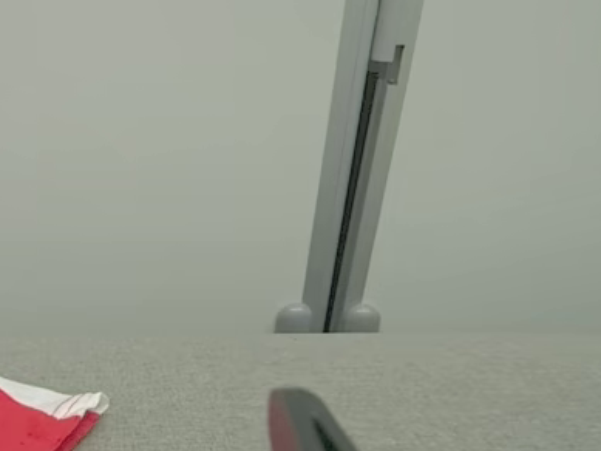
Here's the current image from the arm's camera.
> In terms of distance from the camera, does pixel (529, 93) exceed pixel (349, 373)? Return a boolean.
true
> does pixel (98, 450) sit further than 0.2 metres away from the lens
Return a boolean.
true
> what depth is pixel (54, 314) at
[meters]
about 0.779 metres
